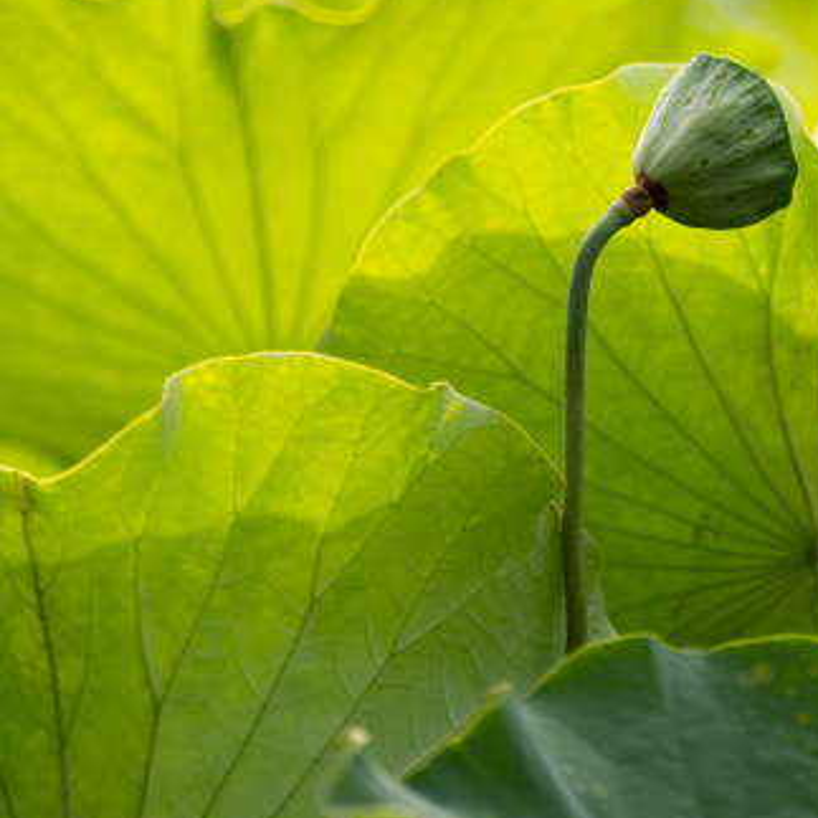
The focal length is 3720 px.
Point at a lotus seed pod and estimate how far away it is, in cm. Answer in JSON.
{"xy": [715, 148], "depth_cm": 147.8}
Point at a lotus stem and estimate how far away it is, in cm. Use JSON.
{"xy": [578, 409], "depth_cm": 148.7}
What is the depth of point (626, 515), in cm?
166.3
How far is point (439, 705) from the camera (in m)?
1.52
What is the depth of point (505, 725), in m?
1.42
